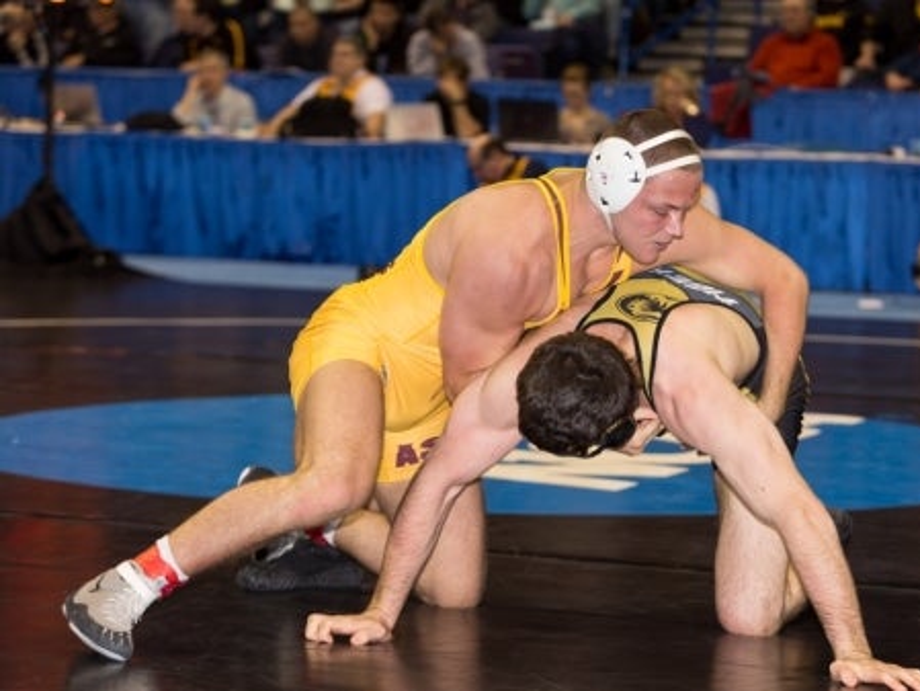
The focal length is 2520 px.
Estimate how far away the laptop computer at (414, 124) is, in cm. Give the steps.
Edges: (385, 124), (442, 123)
Actual span ≈ 35.3 cm
Span in pixels = sqrt((442 - 385)^2 + (124 - 123)^2) = 57 px
Depth = focal length * actual span / span in pixels = 2520 * 35.3 / 57 = 1560.6 cm
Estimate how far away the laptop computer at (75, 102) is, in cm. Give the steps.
Edges: (54, 105), (99, 105)
Actual span ≈ 29.5 cm
Span in pixels = 99 - 54 = 45 px
Depth = focal length * actual span / span in pixels = 2520 * 29.5 / 45 = 1652.0 cm
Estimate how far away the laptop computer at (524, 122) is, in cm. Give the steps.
Edges: (498, 119), (557, 119)
Actual span ≈ 36.3 cm
Span in pixels = 557 - 498 = 59 px
Depth = focal length * actual span / span in pixels = 2520 * 36.3 / 59 = 1550.4 cm
